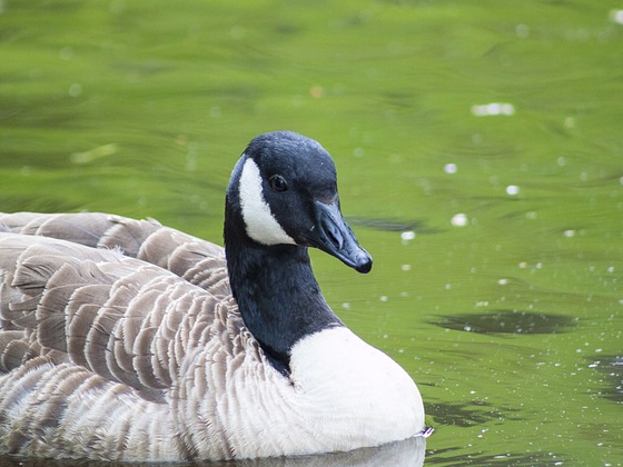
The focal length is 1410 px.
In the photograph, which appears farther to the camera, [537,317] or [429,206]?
[429,206]

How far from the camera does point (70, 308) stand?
29.1ft

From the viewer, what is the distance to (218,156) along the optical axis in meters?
14.9

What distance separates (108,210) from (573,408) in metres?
5.51

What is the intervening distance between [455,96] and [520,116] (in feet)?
3.53

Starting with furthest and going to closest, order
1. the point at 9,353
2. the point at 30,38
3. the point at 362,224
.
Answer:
the point at 30,38, the point at 362,224, the point at 9,353

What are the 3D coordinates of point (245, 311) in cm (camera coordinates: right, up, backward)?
(-43, -51, -920)

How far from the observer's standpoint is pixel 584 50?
61.2ft

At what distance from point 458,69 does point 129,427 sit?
10334 mm

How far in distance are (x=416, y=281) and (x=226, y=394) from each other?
3.40 m

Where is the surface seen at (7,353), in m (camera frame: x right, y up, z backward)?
(-1.91, -0.75, -8.88)

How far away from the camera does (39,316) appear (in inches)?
350

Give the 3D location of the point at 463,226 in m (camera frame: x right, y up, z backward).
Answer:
(1.39, 0.07, -12.96)

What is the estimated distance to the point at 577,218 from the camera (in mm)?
13174

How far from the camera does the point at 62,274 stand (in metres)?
8.98

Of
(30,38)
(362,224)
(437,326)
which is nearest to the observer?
(437,326)

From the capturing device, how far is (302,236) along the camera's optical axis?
8852 millimetres

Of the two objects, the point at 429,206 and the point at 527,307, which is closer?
the point at 527,307

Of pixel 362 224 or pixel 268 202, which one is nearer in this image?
pixel 268 202

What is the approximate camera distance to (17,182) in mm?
13951

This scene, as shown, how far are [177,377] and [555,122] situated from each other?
329 inches

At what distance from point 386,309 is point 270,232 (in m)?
2.43

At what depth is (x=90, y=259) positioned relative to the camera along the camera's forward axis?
30.2 ft
